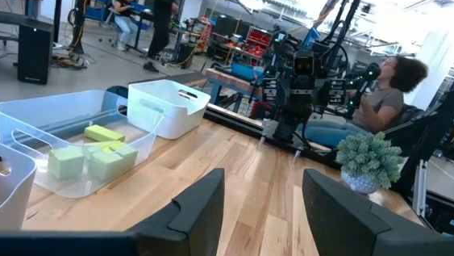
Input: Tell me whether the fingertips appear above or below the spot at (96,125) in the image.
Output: below
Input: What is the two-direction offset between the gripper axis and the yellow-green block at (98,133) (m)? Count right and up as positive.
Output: (-0.263, -0.094)
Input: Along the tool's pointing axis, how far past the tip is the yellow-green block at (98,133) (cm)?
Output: 32.7
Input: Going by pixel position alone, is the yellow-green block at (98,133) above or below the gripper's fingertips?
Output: above
